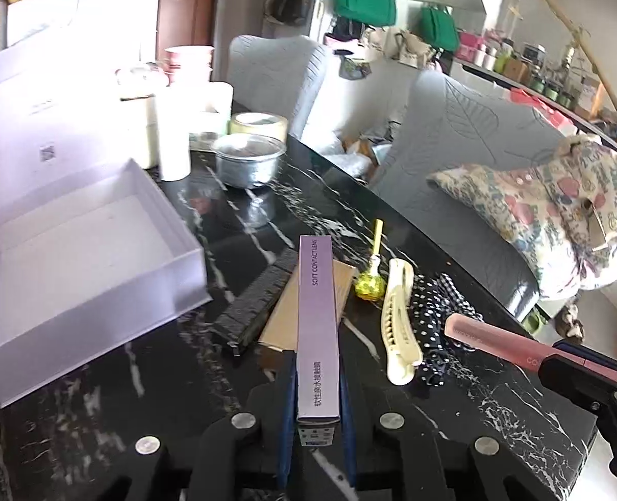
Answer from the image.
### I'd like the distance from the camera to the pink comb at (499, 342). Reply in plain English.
Approximately 14.6 centimeters.

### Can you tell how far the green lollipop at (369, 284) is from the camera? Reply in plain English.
Approximately 27.2 centimeters.

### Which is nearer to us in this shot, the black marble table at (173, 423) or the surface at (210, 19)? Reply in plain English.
The black marble table at (173, 423), it seems.

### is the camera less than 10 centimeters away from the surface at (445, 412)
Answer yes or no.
no

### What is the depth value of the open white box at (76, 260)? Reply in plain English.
It's 26.6 centimeters away.

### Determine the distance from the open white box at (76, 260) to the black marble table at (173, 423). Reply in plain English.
My estimate is 21.0 centimeters.

